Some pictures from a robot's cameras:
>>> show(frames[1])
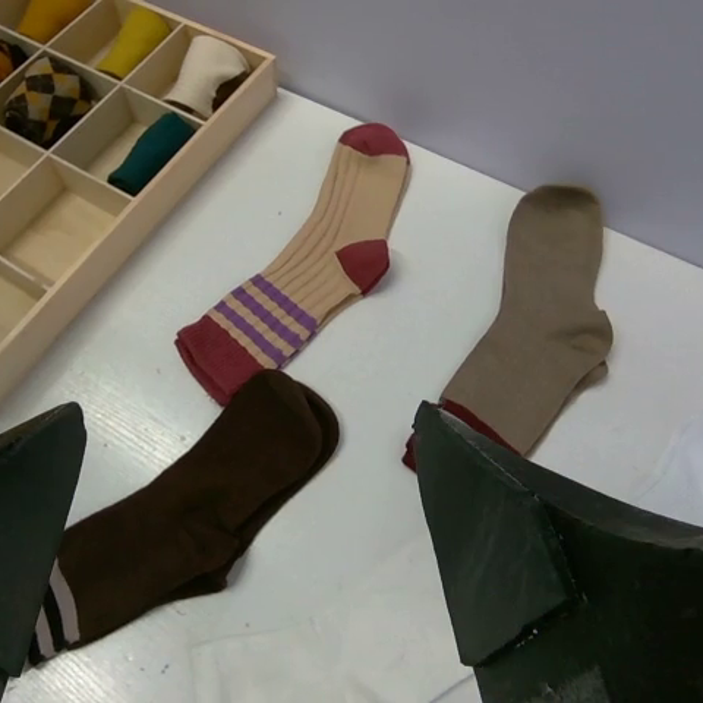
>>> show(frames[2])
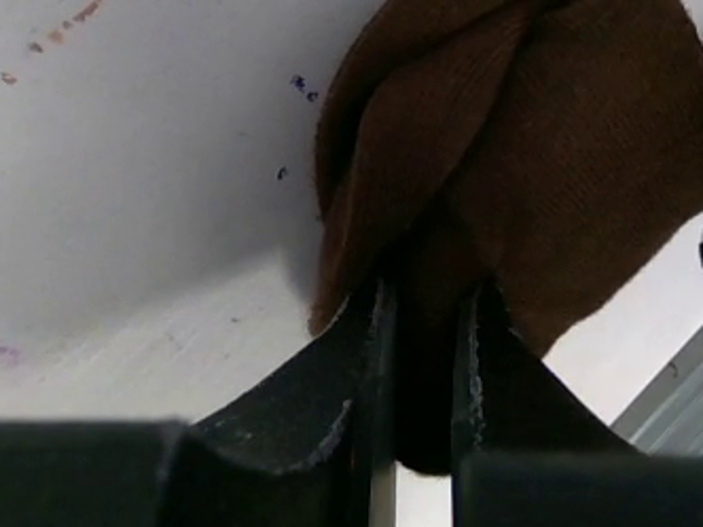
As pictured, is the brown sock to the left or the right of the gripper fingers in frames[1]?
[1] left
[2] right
1
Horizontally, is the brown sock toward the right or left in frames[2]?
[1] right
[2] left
1
